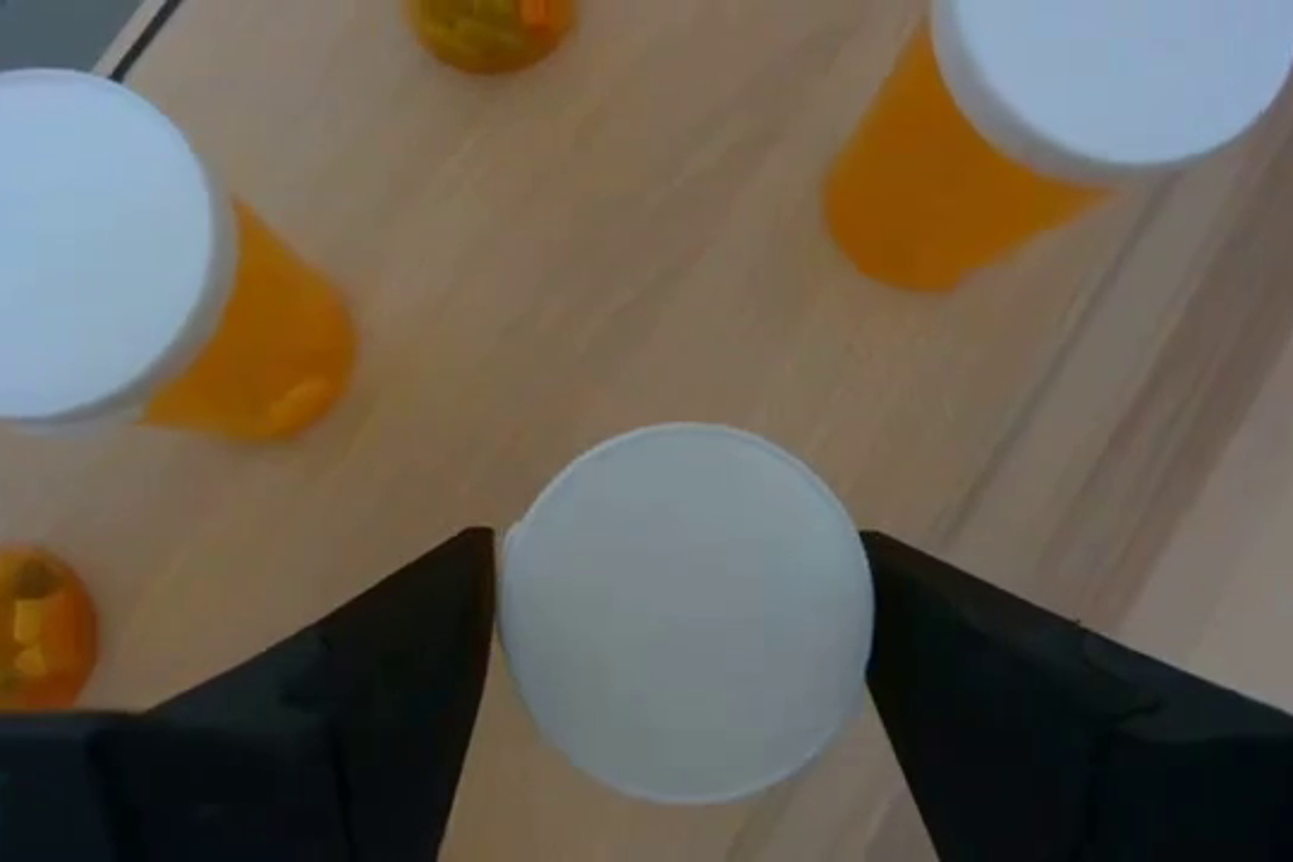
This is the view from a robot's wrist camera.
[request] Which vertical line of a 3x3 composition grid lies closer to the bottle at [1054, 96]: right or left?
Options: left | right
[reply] right
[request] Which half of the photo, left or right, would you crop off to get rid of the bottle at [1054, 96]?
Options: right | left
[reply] right
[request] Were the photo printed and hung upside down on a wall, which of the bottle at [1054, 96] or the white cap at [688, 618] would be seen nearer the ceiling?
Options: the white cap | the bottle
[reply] the white cap
